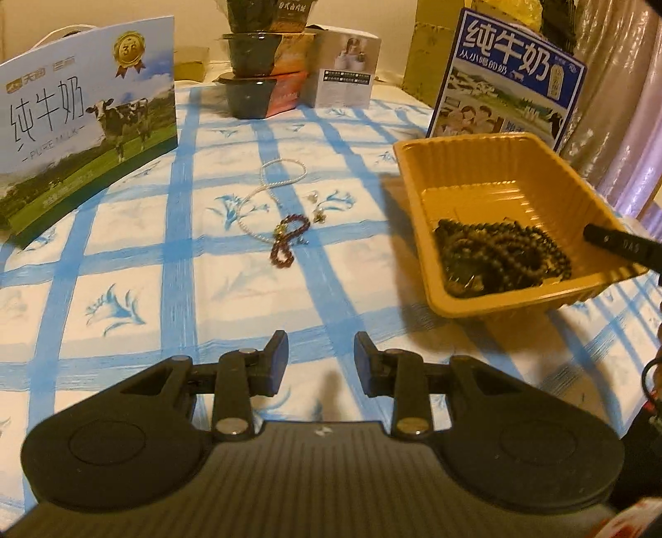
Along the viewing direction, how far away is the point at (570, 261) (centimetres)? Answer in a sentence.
Along the camera's viewing axis, the point at (570, 261) is 24.0 cm out.

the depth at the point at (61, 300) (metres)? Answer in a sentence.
Seen from the camera, the point at (61, 300) lies at a depth of 0.189 m.

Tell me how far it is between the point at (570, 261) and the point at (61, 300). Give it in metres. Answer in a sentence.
The estimated distance from the point at (61, 300) to the point at (570, 261) is 0.478 m.

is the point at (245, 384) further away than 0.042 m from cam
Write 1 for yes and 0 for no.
1

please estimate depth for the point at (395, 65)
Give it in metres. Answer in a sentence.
The point at (395, 65) lies at roughly 1.106 m from the camera.

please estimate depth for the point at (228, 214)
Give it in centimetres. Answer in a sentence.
Along the camera's viewing axis, the point at (228, 214) is 29.6 cm out.

